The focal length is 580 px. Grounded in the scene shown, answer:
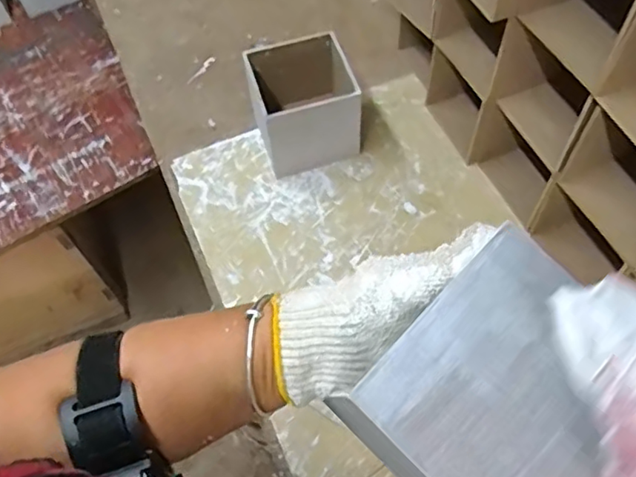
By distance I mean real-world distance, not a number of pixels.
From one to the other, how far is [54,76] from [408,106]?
0.74 m

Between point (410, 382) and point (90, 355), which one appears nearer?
point (410, 382)

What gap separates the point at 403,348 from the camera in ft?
0.82

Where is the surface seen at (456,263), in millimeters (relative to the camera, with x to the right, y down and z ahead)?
(64, 11, 268)

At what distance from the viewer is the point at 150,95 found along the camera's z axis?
2.686ft

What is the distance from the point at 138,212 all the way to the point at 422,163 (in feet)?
2.41

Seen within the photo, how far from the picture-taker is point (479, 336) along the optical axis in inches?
10.04

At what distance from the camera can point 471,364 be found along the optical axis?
25.1 cm

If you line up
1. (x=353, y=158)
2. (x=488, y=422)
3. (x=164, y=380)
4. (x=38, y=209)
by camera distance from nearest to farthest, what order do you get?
(x=488, y=422) → (x=164, y=380) → (x=353, y=158) → (x=38, y=209)

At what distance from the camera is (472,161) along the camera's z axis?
28.03 inches

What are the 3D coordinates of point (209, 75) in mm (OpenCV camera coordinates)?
(-158, -237, 845)

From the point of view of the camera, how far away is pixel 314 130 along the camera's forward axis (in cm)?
66.2

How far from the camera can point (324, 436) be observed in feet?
1.83

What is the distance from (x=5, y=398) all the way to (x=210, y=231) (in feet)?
1.39

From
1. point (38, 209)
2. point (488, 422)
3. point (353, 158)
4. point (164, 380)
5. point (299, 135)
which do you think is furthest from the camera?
point (38, 209)

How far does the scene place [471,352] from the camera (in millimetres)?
253

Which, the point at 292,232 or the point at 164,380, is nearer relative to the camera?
the point at 164,380

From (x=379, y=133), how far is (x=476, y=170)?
133mm

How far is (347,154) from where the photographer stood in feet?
2.41

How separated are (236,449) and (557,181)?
945 mm

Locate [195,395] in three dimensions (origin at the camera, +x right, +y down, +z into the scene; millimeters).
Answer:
(-61, 78, 288)

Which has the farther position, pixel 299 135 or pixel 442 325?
pixel 299 135

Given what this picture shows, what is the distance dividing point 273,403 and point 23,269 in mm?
943
